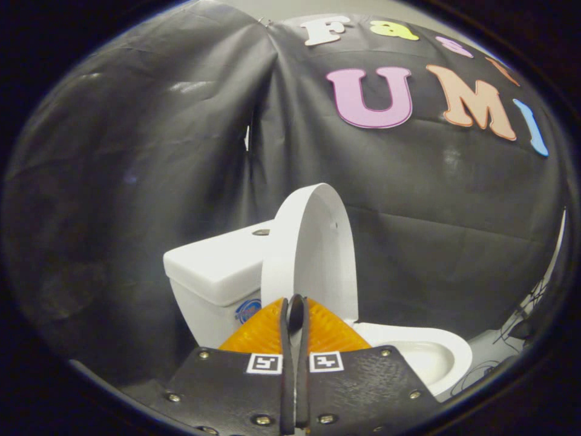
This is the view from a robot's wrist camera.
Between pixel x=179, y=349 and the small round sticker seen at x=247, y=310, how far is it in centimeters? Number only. 52.1
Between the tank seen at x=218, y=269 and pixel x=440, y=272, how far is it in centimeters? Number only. 68.4
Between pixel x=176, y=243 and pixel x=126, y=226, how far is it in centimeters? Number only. 14.9
